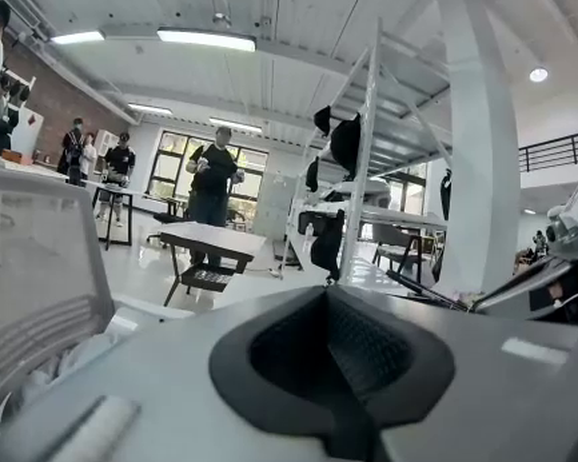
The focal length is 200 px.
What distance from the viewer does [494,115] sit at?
1.535ft

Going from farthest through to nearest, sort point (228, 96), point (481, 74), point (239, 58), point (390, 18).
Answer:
1. point (228, 96)
2. point (239, 58)
3. point (390, 18)
4. point (481, 74)

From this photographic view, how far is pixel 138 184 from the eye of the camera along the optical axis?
468.4 centimetres

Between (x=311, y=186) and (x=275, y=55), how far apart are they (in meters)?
1.83

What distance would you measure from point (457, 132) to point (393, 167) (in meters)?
0.79

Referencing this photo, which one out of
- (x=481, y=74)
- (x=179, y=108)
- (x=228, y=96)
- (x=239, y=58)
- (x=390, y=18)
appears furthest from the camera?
(x=179, y=108)

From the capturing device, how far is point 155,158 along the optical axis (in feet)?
15.22

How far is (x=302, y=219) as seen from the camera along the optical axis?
2916 mm

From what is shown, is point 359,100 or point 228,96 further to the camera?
point 228,96

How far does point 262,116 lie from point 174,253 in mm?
3510

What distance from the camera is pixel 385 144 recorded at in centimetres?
105.2

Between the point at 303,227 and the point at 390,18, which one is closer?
the point at 390,18

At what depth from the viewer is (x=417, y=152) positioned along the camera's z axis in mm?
1033

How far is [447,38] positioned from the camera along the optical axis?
591mm

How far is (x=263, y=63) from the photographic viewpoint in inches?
91.69

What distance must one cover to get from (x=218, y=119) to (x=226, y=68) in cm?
153.0

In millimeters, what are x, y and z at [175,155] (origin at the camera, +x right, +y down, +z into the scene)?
(-2946, -1783, 4691)

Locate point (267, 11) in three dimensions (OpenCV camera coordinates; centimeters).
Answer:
(-34.9, -226.6, 138.2)

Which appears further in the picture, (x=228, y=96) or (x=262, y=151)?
(x=262, y=151)

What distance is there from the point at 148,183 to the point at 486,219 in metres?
6.14

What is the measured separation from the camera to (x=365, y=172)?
688 millimetres

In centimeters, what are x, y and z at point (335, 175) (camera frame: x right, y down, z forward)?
(46.2, -55.1, 192.3)

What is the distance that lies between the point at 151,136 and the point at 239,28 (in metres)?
4.08
